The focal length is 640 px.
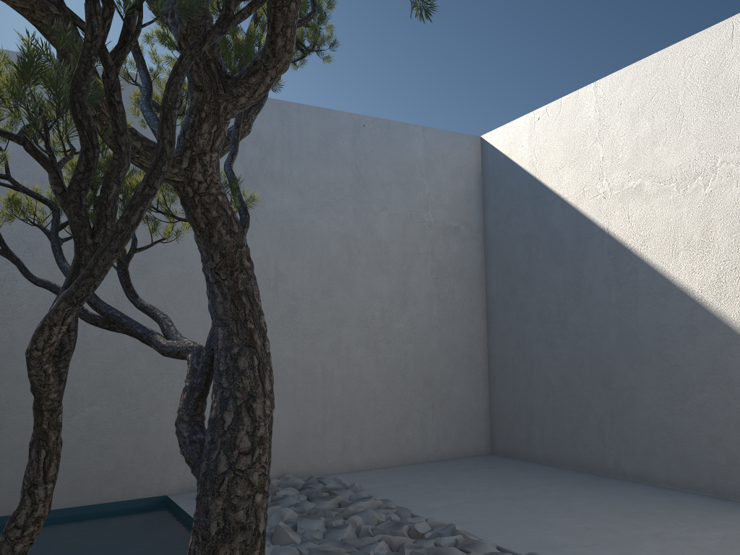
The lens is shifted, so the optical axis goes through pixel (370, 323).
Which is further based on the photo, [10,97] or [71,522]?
[71,522]

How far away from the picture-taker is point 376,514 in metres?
3.35

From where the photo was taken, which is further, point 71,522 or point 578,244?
point 578,244

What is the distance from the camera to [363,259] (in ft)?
16.2

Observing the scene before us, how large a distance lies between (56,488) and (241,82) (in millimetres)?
3338

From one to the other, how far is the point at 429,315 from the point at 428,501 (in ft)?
6.02

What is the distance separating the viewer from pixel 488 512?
3.50m

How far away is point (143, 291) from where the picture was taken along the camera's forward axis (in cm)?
414

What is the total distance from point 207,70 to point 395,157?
396cm

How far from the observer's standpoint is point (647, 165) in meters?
4.13

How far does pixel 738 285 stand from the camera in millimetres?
3612

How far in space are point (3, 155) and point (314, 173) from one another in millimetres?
3161

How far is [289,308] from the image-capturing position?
4630mm

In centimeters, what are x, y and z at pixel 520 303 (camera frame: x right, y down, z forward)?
(121, -17, 515)

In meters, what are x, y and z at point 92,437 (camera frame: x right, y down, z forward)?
(-1.72, 0.70, 3.95)

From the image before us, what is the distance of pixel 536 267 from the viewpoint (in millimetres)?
4994

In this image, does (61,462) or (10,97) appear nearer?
(10,97)

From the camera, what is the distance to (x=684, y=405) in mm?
3903

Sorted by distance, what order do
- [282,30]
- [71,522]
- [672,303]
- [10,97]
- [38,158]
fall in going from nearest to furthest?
[10,97] < [38,158] < [282,30] < [71,522] < [672,303]

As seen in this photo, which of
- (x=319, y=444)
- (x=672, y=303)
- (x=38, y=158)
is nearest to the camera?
(x=38, y=158)

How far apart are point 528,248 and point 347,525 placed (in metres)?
2.84

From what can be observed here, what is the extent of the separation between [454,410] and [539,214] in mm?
1721

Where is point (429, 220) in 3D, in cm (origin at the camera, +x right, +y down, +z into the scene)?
(49, -86, 528)
